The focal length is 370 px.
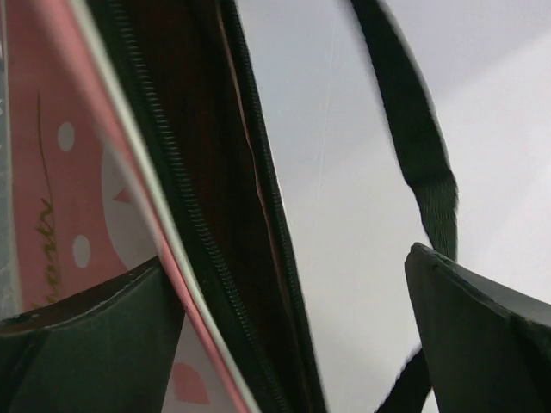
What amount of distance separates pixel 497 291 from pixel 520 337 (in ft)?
0.079

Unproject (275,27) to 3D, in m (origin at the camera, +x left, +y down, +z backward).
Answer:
(-0.002, -0.331, -0.690)

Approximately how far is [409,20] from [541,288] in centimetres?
50.5

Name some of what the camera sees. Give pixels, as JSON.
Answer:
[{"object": "pink bag", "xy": [34, 172]}]

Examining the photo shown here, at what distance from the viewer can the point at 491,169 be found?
23.24 inches

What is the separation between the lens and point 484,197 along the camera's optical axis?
1.933ft

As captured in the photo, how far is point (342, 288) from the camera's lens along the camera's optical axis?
24.39 inches

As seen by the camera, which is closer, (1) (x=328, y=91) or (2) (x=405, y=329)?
(2) (x=405, y=329)

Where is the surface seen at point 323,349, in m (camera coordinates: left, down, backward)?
(-0.080, 0.238, -0.612)

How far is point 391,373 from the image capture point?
23.41 inches

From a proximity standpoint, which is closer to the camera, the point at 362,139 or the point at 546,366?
the point at 546,366

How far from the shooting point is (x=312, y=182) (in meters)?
0.647

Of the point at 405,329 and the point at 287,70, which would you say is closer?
the point at 405,329

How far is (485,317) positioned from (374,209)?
1.837 feet

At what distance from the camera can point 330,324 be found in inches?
24.22

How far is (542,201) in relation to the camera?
0.571m

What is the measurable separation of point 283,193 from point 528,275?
424 millimetres

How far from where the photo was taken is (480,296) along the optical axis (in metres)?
0.088
